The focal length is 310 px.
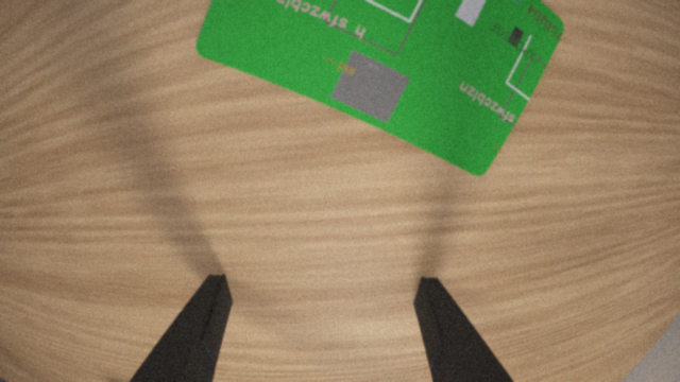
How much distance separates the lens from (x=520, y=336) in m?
0.13

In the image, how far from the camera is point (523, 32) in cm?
6.5

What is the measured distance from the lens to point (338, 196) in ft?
0.29

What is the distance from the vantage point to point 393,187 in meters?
0.09

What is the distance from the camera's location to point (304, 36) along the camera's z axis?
0.07 metres

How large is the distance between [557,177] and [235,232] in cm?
10.6

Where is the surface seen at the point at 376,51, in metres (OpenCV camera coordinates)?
(0.009, -0.033, 0.068)

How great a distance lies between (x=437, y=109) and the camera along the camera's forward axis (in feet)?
0.25

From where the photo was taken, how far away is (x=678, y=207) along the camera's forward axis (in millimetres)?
98

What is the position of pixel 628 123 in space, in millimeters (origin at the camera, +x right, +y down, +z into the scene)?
(105, -25, 77)

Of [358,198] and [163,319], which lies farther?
[163,319]

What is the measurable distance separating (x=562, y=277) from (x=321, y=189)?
11.4 centimetres

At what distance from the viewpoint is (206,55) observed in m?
0.07

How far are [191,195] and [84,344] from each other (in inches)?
6.12

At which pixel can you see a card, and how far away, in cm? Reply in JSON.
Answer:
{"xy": [397, 63], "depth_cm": 7.0}

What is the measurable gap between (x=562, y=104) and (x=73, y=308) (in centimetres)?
22.9
